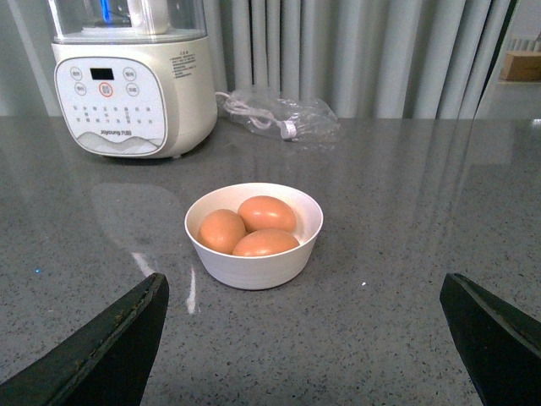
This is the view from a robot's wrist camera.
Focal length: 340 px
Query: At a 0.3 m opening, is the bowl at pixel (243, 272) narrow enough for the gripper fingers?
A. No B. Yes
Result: B
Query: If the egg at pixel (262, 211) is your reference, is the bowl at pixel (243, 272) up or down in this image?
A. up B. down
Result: B
